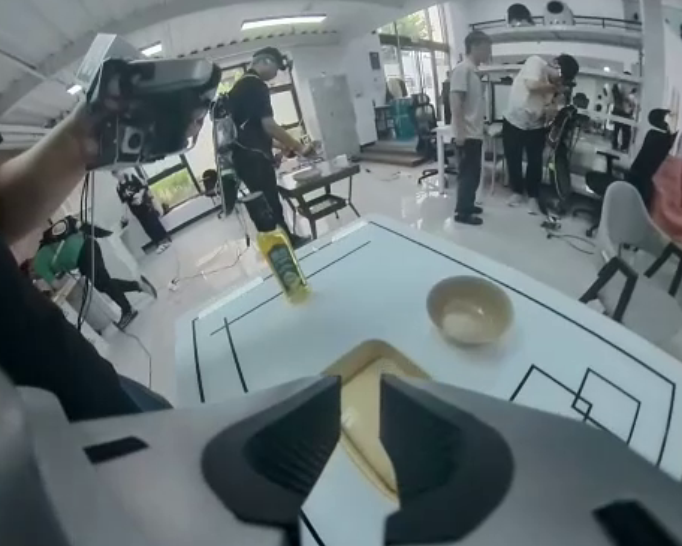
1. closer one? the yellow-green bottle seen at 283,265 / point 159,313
The yellow-green bottle seen at 283,265.
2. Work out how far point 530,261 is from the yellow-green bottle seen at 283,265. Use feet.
5.9 feet.
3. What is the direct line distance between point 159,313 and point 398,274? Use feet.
8.5 feet.
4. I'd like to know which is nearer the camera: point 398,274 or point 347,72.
Point 398,274.
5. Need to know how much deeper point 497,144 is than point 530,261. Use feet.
2.1 feet.
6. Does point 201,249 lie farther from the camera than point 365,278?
Yep.
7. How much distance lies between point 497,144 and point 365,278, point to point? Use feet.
9.1 feet.
